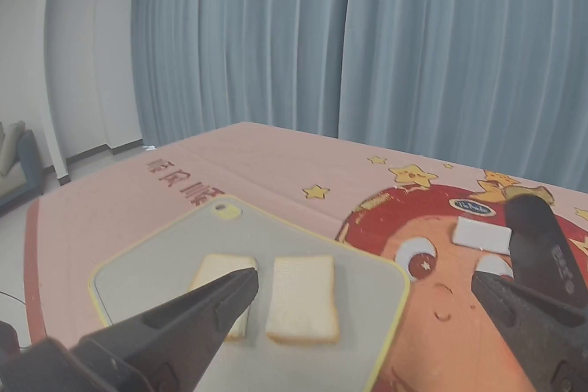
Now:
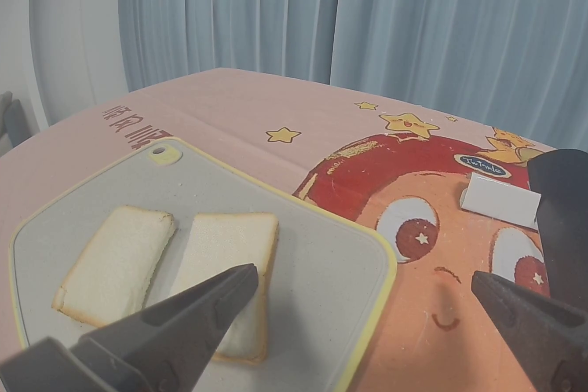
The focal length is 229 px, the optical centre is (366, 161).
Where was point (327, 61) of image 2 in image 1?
[335, 108]
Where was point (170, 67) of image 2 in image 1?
[183, 110]
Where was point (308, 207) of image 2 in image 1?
[347, 248]
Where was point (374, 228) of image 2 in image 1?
[393, 260]
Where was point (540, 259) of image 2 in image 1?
[511, 276]
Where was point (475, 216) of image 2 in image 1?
[463, 248]
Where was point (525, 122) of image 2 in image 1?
[519, 156]
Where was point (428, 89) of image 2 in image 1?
[428, 131]
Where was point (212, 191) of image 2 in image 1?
[275, 240]
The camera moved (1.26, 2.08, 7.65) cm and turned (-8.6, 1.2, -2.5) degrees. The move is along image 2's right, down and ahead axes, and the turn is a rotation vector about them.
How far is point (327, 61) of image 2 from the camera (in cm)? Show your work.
In image 1: (335, 108)
Lens distortion: small
Without the rotation = (335, 108) rotated by (8.6, -1.2, 2.5) degrees = (332, 68)
Shift in y = 68 - 61 = 7 px, too small to triangulate
Depth by eye ≈ 93.6 cm
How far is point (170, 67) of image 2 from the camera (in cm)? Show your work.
In image 1: (183, 110)
Lens distortion: too large to triangulate
Depth by eye ≈ 141.8 cm
